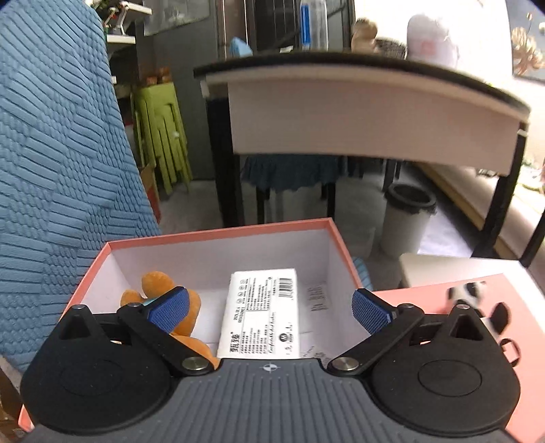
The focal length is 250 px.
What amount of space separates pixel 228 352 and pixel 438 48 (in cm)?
61.8

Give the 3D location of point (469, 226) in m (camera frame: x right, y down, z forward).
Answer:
(1.152, -0.016, 1.138)

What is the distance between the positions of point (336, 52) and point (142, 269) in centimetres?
42.5

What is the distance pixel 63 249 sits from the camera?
0.231 meters

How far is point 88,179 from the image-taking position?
0.905 ft

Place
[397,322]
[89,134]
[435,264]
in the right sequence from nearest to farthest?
[397,322]
[89,134]
[435,264]

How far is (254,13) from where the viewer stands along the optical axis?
163.1 centimetres

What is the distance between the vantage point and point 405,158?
1.436 feet

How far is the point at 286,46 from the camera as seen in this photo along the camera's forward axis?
5.901 feet

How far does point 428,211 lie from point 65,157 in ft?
3.565

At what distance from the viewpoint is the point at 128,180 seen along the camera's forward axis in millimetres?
355

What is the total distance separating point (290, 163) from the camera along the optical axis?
1.068m

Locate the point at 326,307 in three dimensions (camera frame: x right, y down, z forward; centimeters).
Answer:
(7.9, 11.0, 34.0)

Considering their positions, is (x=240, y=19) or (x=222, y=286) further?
(x=240, y=19)

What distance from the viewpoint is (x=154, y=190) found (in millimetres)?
1392

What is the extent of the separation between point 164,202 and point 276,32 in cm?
171.1

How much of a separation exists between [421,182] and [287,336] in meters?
1.786

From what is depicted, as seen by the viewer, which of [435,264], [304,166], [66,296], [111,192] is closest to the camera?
[66,296]

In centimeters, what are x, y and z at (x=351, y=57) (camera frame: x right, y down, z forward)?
(11.4, -23.9, 28.3)

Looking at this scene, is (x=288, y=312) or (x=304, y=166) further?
(x=304, y=166)

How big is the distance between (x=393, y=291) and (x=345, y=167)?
2.743 ft

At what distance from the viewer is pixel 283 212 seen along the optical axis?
1.474 m

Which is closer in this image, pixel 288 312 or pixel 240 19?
pixel 288 312
